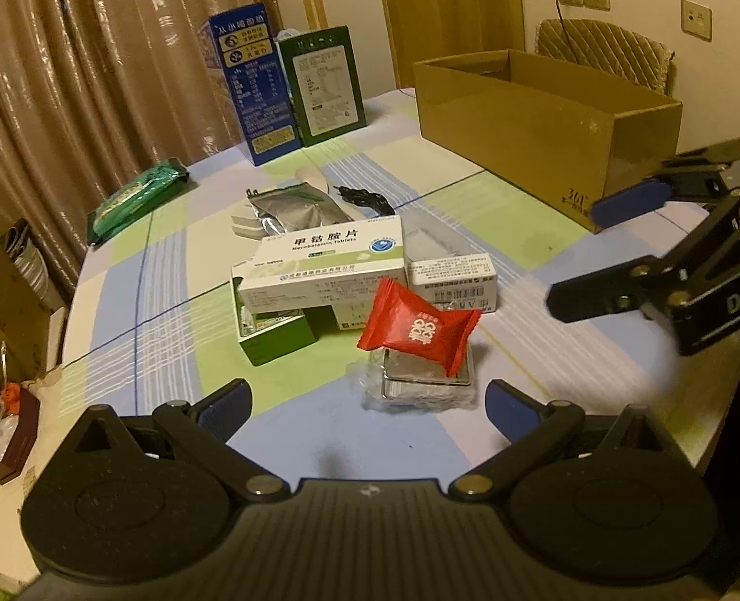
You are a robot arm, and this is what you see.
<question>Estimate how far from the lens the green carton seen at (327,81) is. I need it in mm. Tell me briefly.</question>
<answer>Approximately 521 mm.</answer>
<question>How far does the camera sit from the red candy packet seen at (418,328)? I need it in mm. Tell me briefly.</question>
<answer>Approximately 213 mm.</answer>
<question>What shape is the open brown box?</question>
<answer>The open brown box is rectangular.</answer>
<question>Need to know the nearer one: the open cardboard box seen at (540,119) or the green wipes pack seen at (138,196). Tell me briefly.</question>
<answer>The open cardboard box is closer to the camera.</answer>
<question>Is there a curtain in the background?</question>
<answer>Yes, there is a shiny brown curtain in the background.</answer>
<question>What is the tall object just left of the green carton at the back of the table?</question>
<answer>A blue carton</answer>
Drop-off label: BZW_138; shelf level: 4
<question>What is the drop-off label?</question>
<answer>The drop-off label is BZW_138.</answer>
